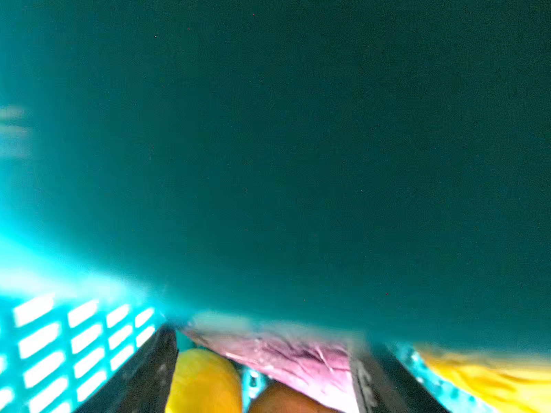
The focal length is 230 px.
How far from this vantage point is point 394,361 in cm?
7.3

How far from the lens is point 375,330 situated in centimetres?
14.2

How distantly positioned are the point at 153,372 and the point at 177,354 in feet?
0.05

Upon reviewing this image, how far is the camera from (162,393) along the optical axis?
7.3 centimetres

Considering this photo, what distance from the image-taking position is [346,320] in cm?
14.3

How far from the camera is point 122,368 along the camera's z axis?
64mm

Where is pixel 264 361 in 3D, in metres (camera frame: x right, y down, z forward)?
(-0.006, 0.080, 0.130)

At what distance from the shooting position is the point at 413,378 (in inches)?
2.67

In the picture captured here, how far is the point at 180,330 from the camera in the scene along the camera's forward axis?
13.5cm

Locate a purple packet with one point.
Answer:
(288, 357)

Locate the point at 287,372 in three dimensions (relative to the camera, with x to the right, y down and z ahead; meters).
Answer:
(0.007, 0.087, 0.131)

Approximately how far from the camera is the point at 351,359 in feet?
0.30
